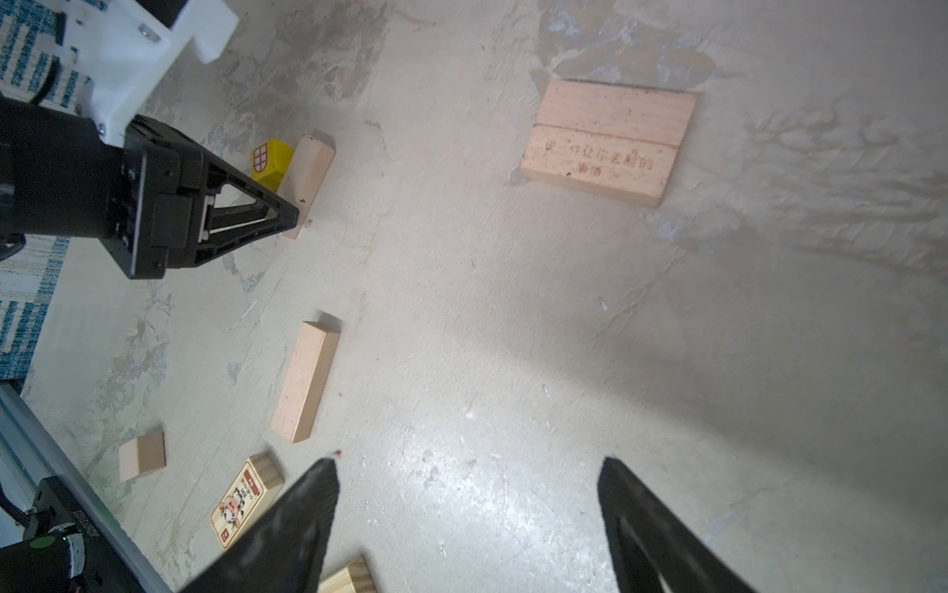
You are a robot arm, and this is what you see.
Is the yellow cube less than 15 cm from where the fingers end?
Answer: no
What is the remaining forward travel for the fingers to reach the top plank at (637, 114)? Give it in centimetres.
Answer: 12.7 cm
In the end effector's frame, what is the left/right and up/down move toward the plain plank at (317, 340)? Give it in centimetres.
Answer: left 10.2 cm; down 4.5 cm
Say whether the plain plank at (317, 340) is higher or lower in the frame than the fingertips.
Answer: higher
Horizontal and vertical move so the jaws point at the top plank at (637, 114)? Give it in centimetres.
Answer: right 8.8 cm; up 8.6 cm
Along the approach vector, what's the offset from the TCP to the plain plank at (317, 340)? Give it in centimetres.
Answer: 13.2 cm
